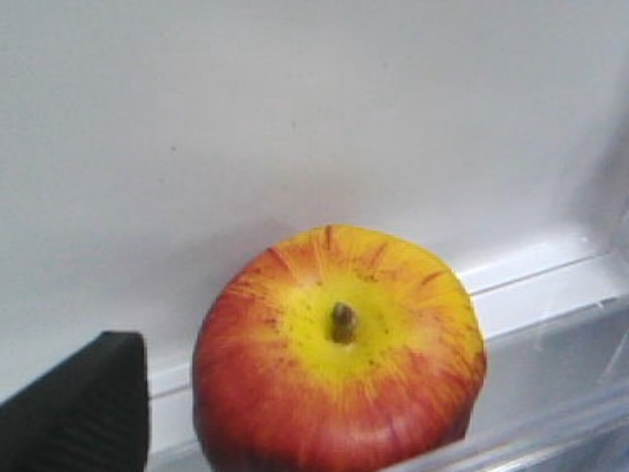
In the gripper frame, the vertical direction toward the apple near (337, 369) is down.
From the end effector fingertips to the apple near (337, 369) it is 5.7 centimetres.
